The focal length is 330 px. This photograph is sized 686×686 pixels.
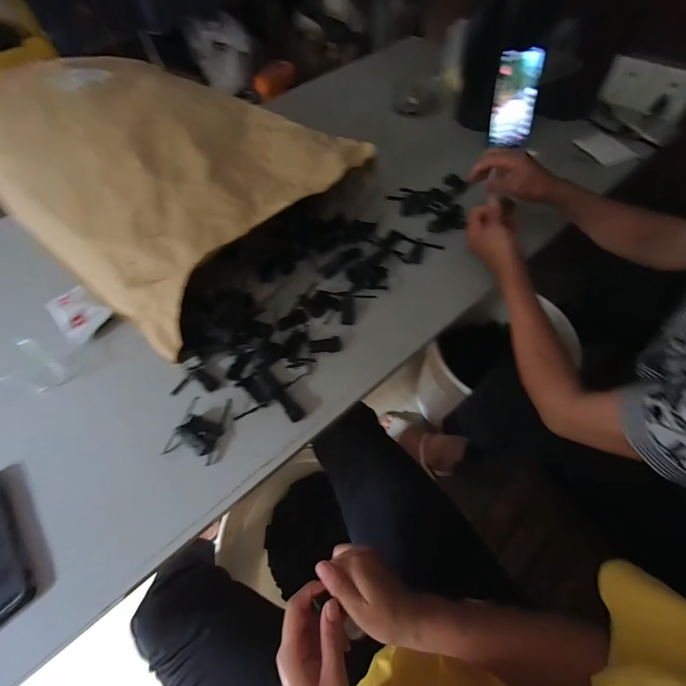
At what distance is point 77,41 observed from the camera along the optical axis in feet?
4.455

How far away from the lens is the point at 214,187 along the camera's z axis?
1.586 feet

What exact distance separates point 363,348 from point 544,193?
394mm

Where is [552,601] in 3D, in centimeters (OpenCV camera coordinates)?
(33.2, 41.0, 52.2)

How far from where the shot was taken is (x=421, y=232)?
577mm

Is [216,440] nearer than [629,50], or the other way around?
[216,440]

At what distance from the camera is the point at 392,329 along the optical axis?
48.4cm

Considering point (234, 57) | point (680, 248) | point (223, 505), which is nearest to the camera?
point (223, 505)

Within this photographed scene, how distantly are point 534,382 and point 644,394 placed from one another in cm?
12.5

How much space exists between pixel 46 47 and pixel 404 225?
150.1 centimetres

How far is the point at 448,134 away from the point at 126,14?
153.6 centimetres

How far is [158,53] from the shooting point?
1.487 metres

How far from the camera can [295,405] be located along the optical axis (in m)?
0.433

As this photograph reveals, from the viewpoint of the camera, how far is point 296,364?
471 millimetres

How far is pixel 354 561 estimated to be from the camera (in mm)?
337

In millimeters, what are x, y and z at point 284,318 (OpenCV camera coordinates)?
(-91, -38, 513)

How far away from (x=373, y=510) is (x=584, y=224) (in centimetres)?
58.0

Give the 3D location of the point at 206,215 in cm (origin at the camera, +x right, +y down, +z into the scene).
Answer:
(-19.0, -17.7, 45.6)

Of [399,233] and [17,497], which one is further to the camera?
[399,233]

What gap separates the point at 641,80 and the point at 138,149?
104.2 centimetres

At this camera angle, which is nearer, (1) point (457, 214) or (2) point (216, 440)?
(2) point (216, 440)

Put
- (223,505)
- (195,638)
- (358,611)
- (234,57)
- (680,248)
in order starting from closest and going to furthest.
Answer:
(358,611)
(223,505)
(195,638)
(680,248)
(234,57)

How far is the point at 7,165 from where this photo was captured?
508 millimetres
